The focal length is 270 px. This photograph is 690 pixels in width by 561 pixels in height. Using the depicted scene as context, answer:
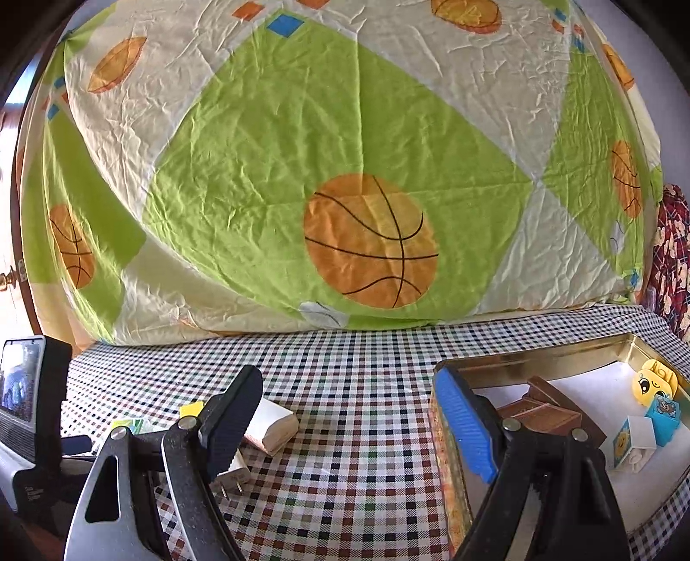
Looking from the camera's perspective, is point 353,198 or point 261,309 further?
point 261,309

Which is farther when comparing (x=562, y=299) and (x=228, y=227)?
(x=562, y=299)

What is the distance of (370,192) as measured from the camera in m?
0.27

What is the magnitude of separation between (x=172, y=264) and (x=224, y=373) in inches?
6.72

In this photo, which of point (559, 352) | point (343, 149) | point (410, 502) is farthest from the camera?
point (343, 149)

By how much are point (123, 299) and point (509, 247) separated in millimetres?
577

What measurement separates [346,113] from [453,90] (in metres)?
0.14

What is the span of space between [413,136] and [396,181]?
6.0 cm

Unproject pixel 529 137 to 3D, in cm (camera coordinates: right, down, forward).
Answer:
(24.8, -21.7, 24.9)

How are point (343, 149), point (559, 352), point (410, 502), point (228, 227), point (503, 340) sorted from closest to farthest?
point (410, 502)
point (559, 352)
point (343, 149)
point (228, 227)
point (503, 340)

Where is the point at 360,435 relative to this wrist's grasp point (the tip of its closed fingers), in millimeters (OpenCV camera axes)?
(9, 80, 73)

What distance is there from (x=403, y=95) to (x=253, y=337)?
380 mm

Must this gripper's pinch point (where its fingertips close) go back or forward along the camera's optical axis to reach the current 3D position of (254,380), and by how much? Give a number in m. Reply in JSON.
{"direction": "back", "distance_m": 0.025}

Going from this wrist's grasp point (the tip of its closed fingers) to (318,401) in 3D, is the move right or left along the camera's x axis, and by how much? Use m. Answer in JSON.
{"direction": "left", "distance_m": 0.030}

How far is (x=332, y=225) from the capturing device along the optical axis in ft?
0.93

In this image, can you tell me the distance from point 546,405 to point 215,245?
375mm

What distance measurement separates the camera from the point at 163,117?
21.7 centimetres

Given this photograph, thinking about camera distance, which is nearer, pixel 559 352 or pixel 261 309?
pixel 559 352

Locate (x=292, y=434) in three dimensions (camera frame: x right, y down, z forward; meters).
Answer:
(-0.047, 0.115, 0.198)

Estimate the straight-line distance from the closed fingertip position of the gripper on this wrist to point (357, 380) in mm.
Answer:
153

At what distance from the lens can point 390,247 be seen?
294 mm

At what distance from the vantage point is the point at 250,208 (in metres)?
0.27

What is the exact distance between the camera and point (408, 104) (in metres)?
0.24

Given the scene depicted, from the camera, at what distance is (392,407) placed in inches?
9.10

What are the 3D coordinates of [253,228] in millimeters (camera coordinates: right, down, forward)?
(-107, -78, 281)

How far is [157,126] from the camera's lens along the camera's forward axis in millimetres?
221

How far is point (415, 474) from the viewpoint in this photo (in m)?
0.16
